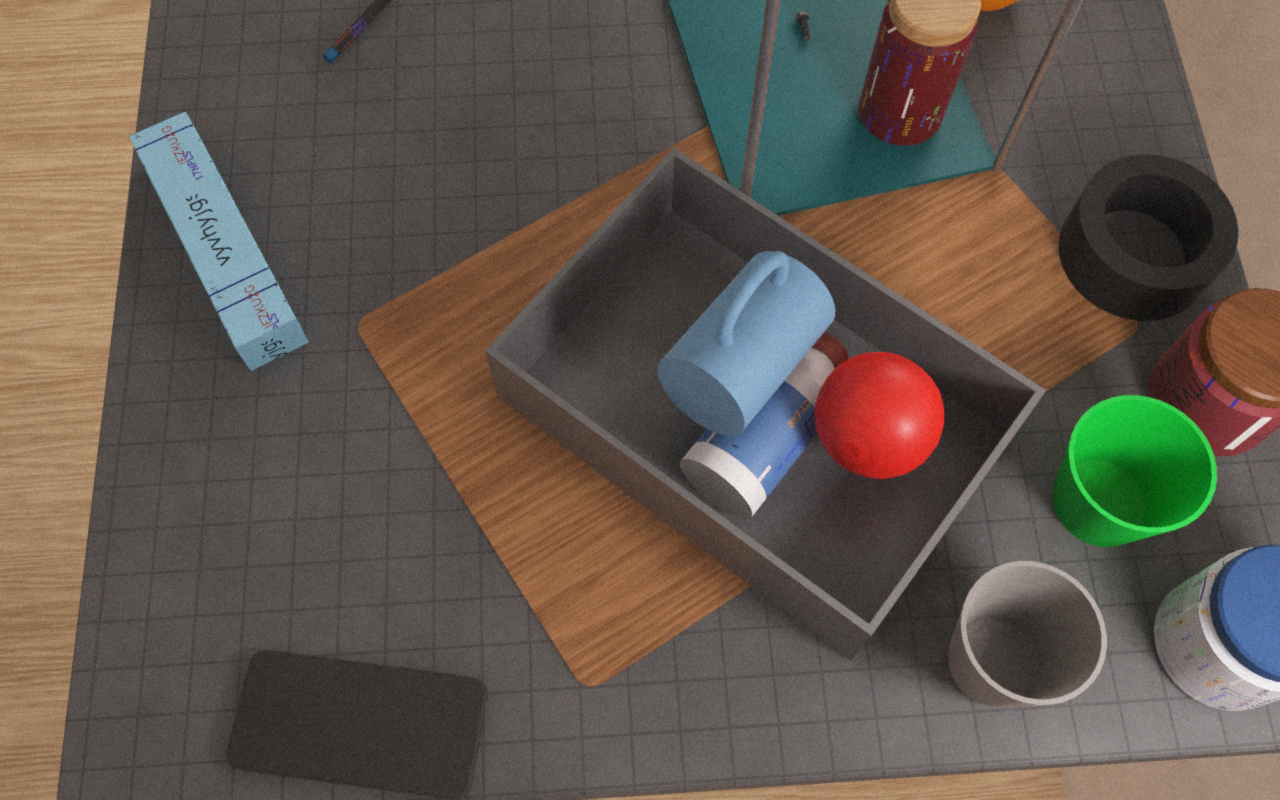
Where along the depth axis is the mug near x=747, y=342, counting from the camera?

74.2 centimetres

Where along the depth axis is the bolt near x=803, y=24, counting from the camera?

97.4 centimetres

Where along the depth axis is pixel x=885, y=20, counting from the camera?

84.6 centimetres

Where along the depth axis is the bottle near x=765, y=439, counting from the camera?

78.2 centimetres

Where along the depth axis is pixel x=741, y=65, counting from the camera?

96.7 centimetres

Where along the depth axis is pixel x=1240, y=395, counting from the camera?

76.7 centimetres

Relative to the camera, is pixel x=1160, y=763 farther off than pixel x=1146, y=549?

yes

